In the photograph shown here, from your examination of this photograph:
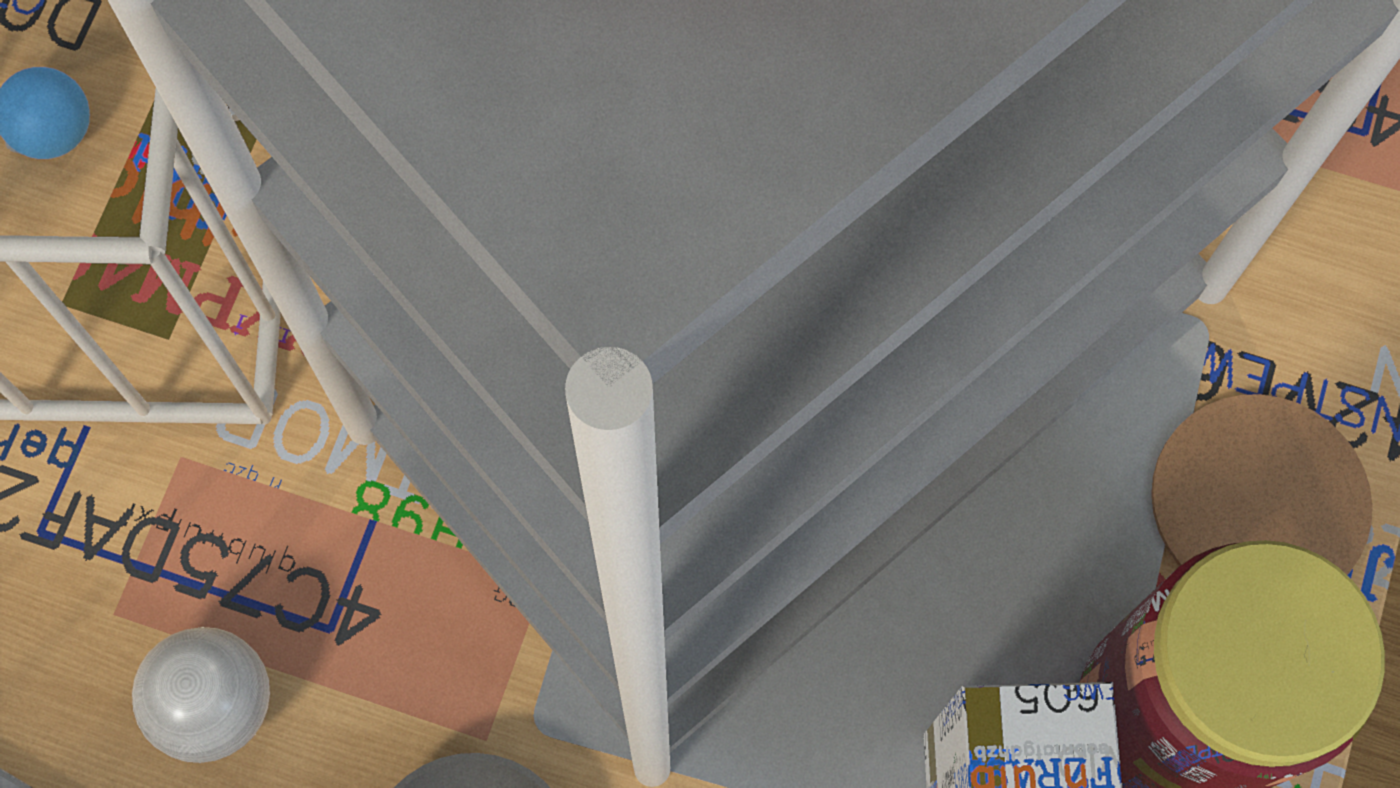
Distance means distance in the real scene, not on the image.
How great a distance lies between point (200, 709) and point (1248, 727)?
0.415m

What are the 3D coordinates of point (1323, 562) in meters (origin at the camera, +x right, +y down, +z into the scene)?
(0.231, 0.062, 0.748)

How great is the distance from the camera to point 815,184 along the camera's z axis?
1.231 ft

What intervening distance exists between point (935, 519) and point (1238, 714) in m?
0.196

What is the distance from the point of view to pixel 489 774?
33.94 inches

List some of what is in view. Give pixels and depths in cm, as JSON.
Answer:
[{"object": "jar", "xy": [1241, 670], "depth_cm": 73.6}]

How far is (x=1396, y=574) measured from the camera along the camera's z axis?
1616mm

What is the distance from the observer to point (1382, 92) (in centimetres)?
97.8

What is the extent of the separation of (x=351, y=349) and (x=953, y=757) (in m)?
0.282

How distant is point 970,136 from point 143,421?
515mm

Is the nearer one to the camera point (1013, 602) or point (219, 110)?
point (219, 110)

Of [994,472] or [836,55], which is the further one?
[994,472]

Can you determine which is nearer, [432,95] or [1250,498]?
[432,95]

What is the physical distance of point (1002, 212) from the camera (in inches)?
20.27

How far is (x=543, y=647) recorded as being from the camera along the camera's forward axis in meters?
0.892

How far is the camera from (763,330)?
505 millimetres

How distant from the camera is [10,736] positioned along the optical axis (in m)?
0.879

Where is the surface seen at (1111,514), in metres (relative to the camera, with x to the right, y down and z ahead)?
(0.186, 0.054, 0.912)
